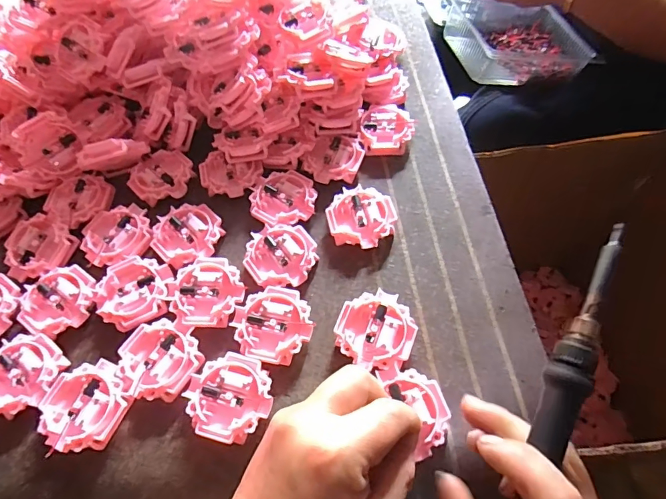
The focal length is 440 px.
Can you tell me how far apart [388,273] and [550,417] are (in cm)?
15.0

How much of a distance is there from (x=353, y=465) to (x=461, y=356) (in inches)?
5.03

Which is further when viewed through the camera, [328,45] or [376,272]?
[328,45]

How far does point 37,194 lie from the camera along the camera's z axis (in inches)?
14.38

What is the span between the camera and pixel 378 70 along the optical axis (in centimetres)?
41.2

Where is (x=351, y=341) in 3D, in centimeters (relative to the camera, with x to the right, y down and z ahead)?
(1.2, 6.2, 29.4)

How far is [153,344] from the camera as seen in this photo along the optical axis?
0.30 metres

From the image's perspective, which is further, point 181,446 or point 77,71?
point 77,71

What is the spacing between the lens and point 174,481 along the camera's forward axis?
270mm

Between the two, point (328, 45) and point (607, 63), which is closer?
point (328, 45)

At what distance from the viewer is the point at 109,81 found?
388mm

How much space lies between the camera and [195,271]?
0.32 meters

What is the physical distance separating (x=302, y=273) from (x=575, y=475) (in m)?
0.20

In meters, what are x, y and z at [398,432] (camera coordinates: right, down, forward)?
(0.033, 0.092, 0.220)

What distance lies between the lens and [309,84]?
35.7cm

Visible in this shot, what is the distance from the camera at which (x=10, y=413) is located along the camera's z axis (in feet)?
0.93

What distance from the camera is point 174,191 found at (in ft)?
1.21

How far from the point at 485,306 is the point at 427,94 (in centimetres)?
22.3

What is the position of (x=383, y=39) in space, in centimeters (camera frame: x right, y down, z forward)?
(4.9, -20.4, 42.2)

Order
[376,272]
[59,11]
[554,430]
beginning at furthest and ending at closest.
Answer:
[59,11], [376,272], [554,430]

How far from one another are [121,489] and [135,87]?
0.32 m

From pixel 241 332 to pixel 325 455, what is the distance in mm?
124

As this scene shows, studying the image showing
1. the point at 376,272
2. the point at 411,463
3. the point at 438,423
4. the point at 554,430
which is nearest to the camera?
the point at 554,430
